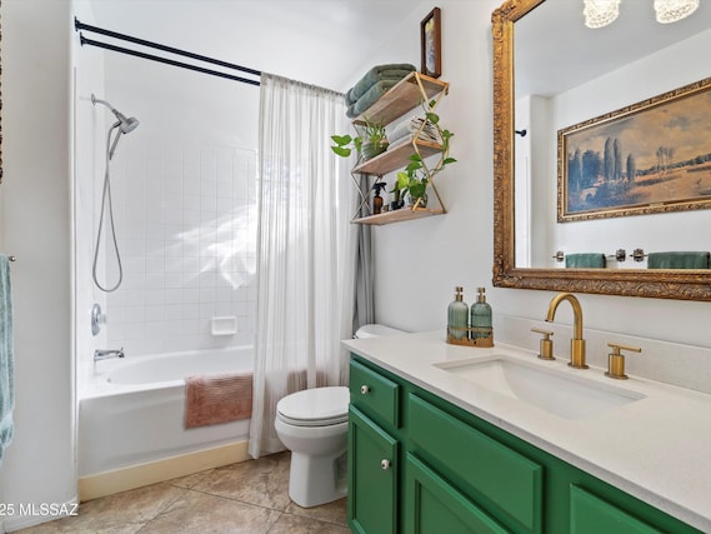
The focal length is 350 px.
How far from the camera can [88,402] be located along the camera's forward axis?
1795 millimetres

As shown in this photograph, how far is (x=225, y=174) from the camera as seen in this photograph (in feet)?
9.49

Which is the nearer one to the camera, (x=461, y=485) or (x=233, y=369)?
(x=461, y=485)

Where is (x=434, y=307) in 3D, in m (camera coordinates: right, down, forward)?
(0.42, 0.21, 1.83)

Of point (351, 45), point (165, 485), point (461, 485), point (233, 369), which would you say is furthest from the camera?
point (233, 369)

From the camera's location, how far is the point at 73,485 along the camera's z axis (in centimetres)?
169

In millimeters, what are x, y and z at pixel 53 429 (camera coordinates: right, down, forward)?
(-1375, 741, 1646)

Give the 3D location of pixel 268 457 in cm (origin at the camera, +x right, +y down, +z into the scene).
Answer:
(-53, 117, 217)

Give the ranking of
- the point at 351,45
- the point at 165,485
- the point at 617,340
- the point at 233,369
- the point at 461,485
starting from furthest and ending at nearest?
the point at 233,369 → the point at 351,45 → the point at 165,485 → the point at 617,340 → the point at 461,485

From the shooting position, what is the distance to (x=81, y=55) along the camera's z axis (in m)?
1.95

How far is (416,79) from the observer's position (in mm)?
1646

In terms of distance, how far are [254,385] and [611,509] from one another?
188 cm

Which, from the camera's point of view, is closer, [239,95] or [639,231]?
[639,231]

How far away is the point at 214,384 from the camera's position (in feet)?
6.67

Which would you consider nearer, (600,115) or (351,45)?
(600,115)

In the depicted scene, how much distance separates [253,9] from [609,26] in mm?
1781

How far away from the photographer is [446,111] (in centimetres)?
174

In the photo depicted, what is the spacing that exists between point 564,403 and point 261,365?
5.27 ft

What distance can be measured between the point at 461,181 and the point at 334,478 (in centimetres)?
160

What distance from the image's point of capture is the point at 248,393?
2112 millimetres

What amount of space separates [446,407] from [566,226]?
76 cm

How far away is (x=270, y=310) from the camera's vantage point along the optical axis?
2.11 meters

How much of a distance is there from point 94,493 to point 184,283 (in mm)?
1394
